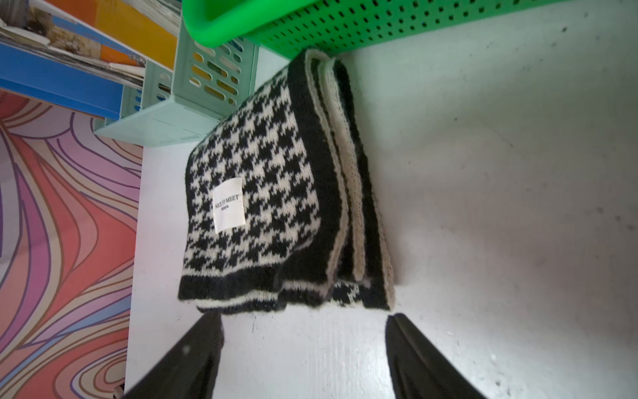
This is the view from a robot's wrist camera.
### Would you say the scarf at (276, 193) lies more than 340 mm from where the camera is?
no

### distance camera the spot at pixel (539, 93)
12.7 cm

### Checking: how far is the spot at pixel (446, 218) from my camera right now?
14.7 cm

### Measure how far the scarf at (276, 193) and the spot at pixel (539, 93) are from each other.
17.4 cm

